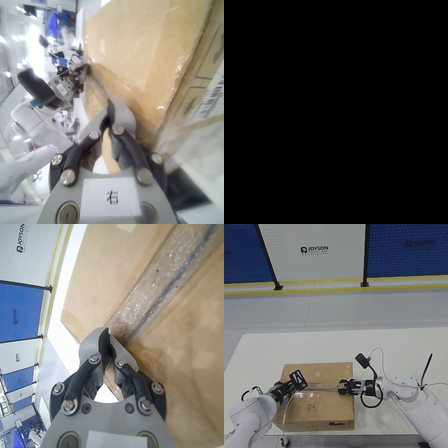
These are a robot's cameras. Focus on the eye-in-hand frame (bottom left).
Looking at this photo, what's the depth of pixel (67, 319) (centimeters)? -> 17 centimeters
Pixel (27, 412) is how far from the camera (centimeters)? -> 432 centimeters
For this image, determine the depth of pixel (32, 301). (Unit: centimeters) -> 215 centimeters
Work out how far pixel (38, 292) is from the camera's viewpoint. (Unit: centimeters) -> 211 centimeters
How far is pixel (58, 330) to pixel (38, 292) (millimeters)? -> 2248 millimeters
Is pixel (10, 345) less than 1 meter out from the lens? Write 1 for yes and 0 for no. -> 0
